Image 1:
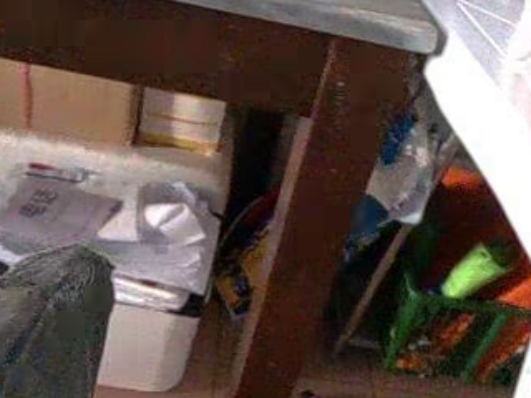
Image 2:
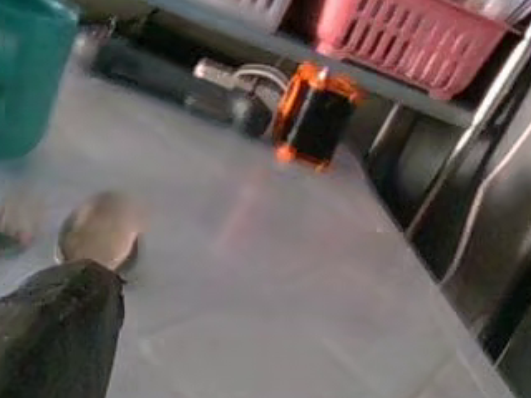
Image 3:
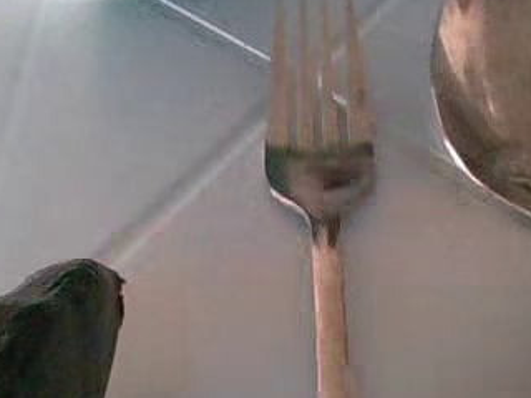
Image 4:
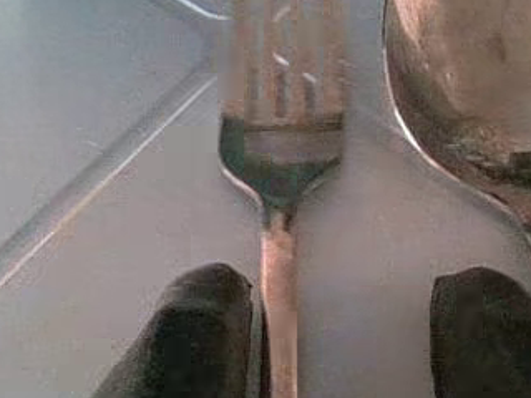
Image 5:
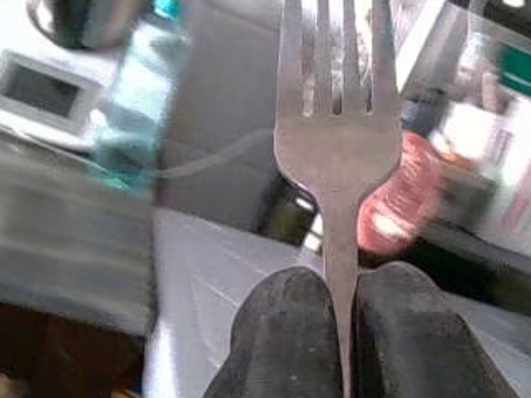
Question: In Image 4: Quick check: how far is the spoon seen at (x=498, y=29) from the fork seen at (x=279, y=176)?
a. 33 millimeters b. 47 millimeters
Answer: b.

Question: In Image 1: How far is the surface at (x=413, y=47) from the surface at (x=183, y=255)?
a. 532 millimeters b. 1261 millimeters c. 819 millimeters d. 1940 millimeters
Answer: a.

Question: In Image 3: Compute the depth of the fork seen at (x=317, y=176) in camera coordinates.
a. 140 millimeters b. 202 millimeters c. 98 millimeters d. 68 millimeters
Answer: a.

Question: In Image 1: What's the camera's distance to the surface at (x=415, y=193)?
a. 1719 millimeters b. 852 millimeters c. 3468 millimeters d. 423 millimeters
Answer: b.

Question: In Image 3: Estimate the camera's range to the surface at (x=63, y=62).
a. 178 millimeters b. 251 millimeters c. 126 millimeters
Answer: a.

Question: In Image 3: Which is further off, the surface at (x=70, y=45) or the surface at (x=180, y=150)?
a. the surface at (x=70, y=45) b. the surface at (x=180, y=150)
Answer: a.

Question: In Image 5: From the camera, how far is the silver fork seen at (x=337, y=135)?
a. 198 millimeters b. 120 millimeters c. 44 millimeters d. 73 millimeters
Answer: b.

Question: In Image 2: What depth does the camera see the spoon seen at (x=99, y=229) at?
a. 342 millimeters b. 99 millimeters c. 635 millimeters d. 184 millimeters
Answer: a.

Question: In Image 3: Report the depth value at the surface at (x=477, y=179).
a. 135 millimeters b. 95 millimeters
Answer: a.

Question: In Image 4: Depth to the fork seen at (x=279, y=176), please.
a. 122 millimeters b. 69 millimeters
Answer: a.

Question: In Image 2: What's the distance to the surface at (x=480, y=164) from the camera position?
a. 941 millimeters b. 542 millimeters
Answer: a.

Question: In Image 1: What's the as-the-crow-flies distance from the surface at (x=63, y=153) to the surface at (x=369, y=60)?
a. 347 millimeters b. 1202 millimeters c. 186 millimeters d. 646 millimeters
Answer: d.

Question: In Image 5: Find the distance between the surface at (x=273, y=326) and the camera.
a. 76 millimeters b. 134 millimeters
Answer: a.

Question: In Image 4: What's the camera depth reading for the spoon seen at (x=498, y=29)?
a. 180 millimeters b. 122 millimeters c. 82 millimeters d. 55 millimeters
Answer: b.

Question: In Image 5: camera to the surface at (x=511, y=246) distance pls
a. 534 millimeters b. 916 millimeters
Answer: b.

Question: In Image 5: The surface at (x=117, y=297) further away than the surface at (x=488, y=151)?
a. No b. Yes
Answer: a.

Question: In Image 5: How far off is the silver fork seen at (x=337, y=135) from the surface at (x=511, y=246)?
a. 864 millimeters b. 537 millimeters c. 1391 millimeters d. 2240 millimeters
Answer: a.

